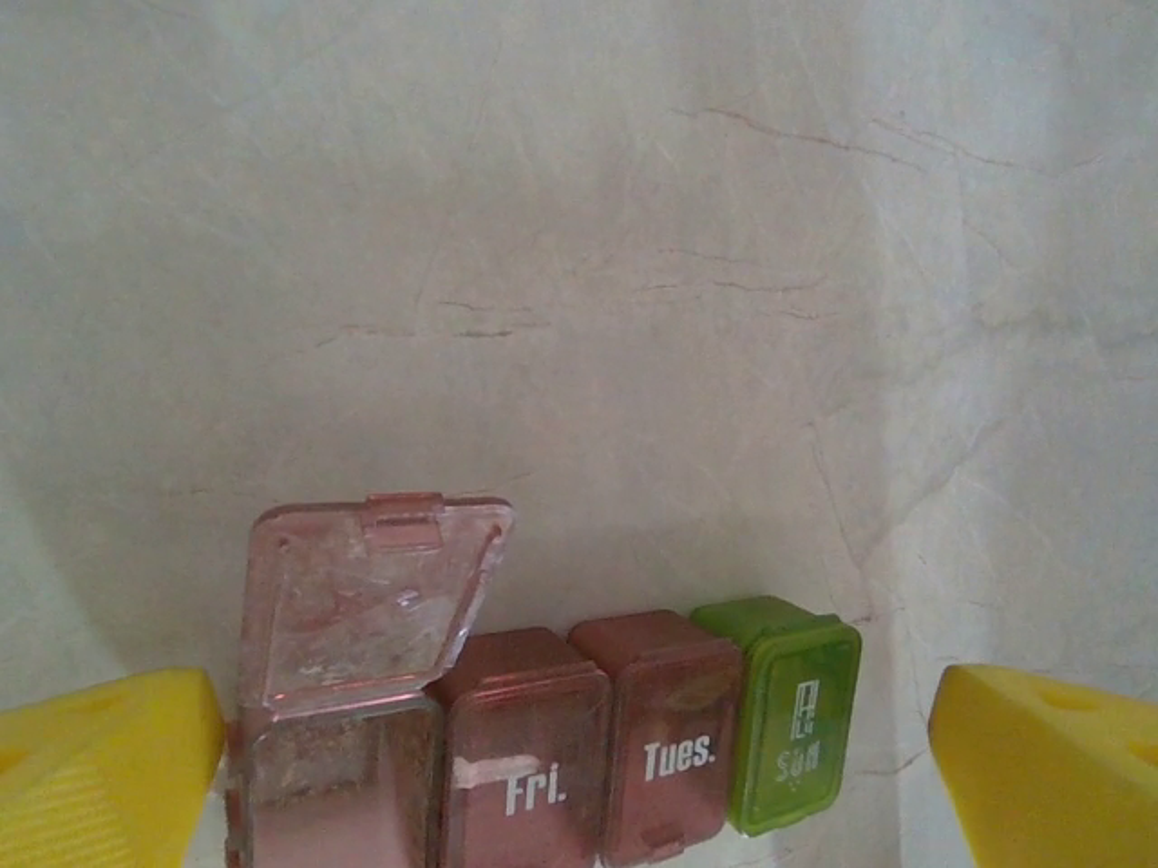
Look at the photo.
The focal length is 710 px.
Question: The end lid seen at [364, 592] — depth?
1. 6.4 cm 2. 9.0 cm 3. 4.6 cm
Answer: 2

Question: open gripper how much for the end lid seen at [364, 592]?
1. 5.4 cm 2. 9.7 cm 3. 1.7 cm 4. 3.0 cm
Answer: 4

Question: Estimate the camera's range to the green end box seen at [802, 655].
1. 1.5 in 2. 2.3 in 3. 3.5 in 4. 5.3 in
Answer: 4

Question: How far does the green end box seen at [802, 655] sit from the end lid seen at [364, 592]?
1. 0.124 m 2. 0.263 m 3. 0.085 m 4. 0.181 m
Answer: 3

